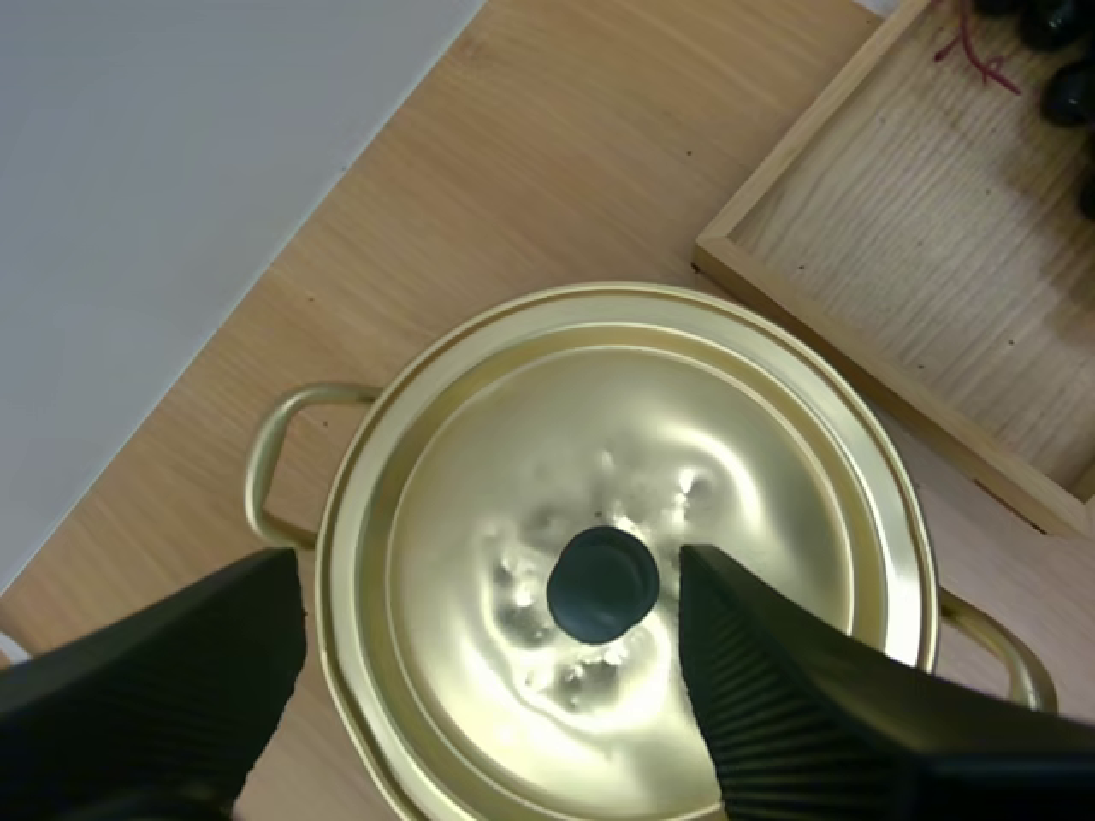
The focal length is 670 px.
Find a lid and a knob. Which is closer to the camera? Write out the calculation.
Lid: at (719, 464), depth ≈ 18.5 cm
Knob: at (603, 584), depth ≈ 15.9 cm
Comparison: 15.9 < 18.5
Answer: knob
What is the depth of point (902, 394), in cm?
22.3
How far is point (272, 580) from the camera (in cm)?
10.5
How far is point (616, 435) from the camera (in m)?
0.190
